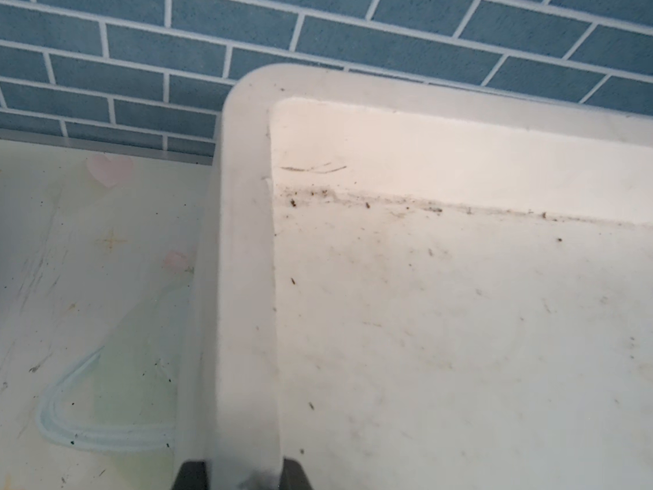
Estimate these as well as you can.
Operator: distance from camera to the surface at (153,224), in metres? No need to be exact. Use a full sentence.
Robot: The distance between the lens and the surface at (153,224) is 0.38 m.
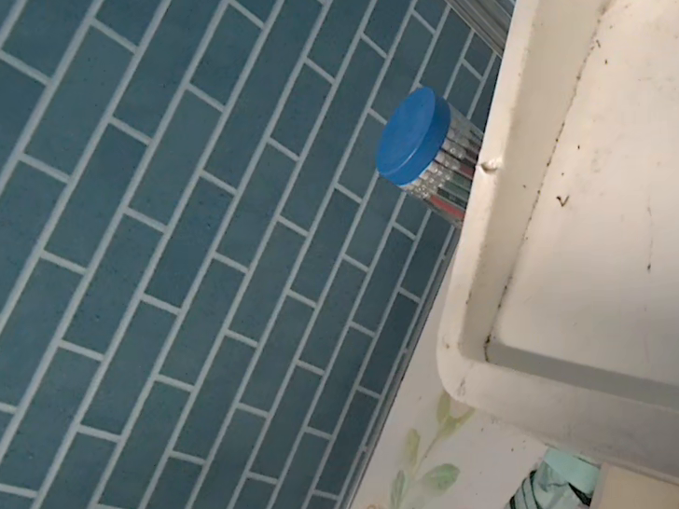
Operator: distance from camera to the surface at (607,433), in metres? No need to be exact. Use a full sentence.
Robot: The distance between the lens and the surface at (607,433) is 0.16 m.
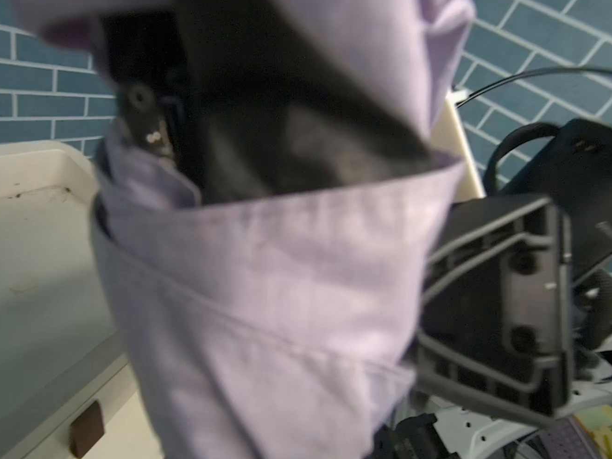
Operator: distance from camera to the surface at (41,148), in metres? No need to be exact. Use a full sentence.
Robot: The distance between the lens and the surface at (41,148) is 0.25 m.
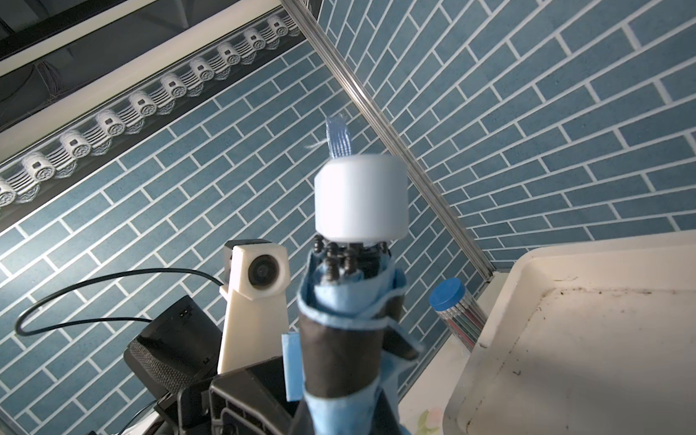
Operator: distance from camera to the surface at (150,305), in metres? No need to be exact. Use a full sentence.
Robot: The distance between the lens and the surface at (150,305) is 0.61 m.
